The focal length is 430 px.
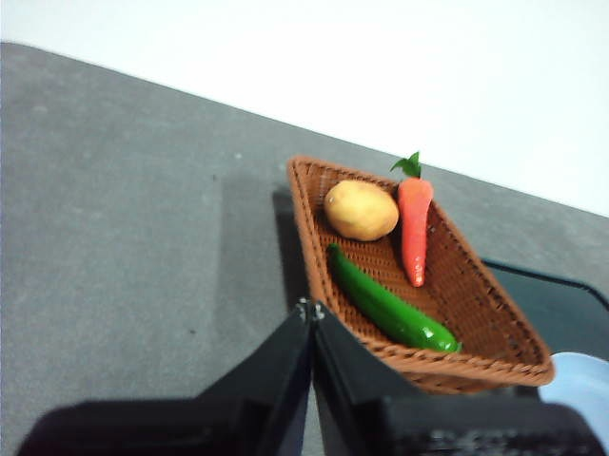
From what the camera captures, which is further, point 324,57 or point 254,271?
point 324,57

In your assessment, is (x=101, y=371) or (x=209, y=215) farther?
(x=209, y=215)

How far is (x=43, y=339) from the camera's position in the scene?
0.884 feet

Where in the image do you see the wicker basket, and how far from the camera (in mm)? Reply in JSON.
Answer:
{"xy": [495, 366], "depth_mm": 307}

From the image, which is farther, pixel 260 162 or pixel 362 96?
pixel 362 96

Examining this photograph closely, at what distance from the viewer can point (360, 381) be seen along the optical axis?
0.08m

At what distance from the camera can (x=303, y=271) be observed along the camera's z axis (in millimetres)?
421

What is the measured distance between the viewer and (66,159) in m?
0.43

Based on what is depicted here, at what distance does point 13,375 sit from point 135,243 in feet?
0.47

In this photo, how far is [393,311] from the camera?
1.172ft

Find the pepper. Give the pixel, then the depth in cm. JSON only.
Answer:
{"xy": [392, 305], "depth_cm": 36.0}

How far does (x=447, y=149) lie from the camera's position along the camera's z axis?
84.5cm

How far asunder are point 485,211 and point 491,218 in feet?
0.09

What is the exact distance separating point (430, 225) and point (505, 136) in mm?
448

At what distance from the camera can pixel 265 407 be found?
0.07 metres

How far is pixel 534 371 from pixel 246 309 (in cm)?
22.3

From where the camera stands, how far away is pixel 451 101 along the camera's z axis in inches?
30.88

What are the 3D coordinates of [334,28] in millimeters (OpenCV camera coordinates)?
(36, -317, 687)

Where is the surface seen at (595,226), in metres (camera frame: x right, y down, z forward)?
(0.586, -0.004, 0.899)
